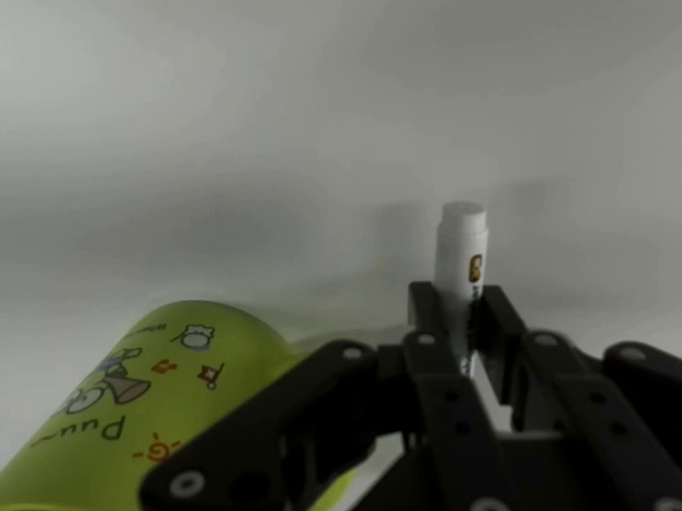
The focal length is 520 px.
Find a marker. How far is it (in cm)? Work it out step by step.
Pixel: (458, 279)
Opposite edges: (434, 285), (482, 290)
Span in pixels = √((482 - 434)² + (290 - 285)²) = 48 px
Actual span ≈ 1.5 cm
Distance = focal length × actual span / span in pixels = 520 × 1.5 / 48 = 16.2 cm
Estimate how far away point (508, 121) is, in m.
0.167
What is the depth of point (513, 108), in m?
0.165
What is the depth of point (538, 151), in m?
0.171
